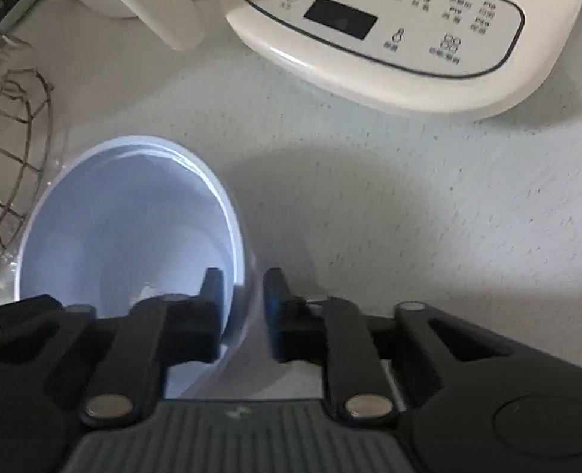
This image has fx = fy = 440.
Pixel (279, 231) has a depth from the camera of eight inches.
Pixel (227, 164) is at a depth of eight inches.
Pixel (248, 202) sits eight inches from the camera.
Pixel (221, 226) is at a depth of seven inches.
